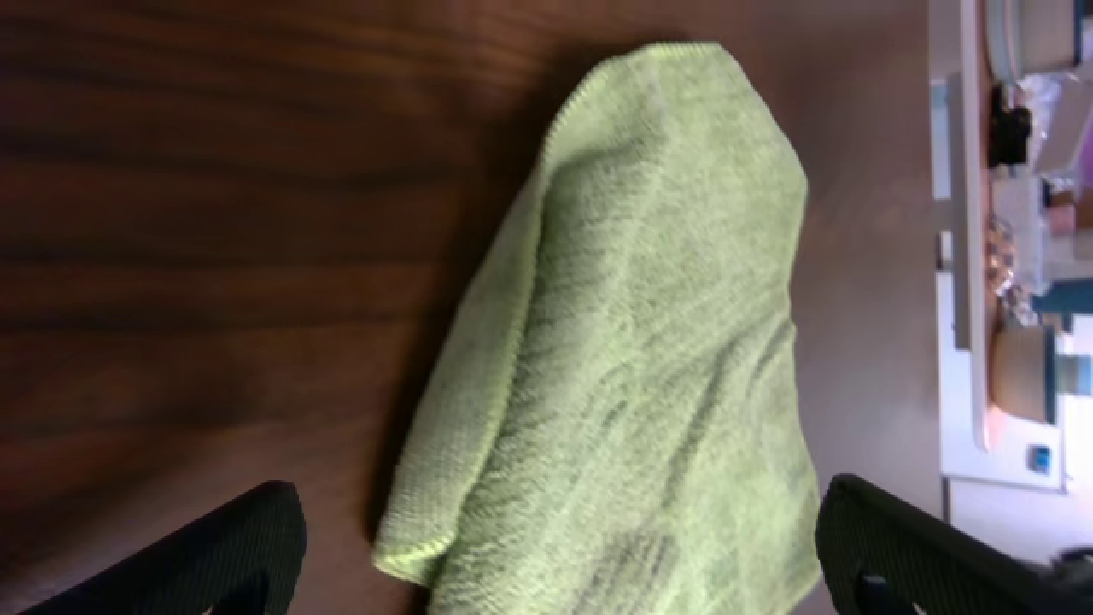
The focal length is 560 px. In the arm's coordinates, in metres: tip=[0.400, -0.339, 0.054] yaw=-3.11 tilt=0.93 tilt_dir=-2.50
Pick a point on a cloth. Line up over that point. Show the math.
Cloth: pixel (605, 489)
Spot straight below the gripper: (366, 448)
Offset right in the image ≈ 0.087 m
Offset up in the image ≈ -0.027 m
Image right, in the arm's axes = (cos(yaw), sin(yaw)) = (cos(-3.11), sin(-3.11)) = (-1.000, -0.032)
Image up, in the arm's axes = (-sin(yaw), cos(yaw)) = (0.032, -1.000)
Move = offset right * image right + offset up * image up = 0.087 * (-1.000, -0.032) + (-0.027) * (0.032, -1.000) = (-0.088, 0.024) m
Goal = tip + move = (0.400, -0.339) + (-0.088, 0.024) = (0.312, -0.315) m
Distance to move = sqrt((-0.088)^2 + 0.024^2) = 0.091 m
Lined up before the move (within 0.02 m)? 0.091 >= 0.02, so no
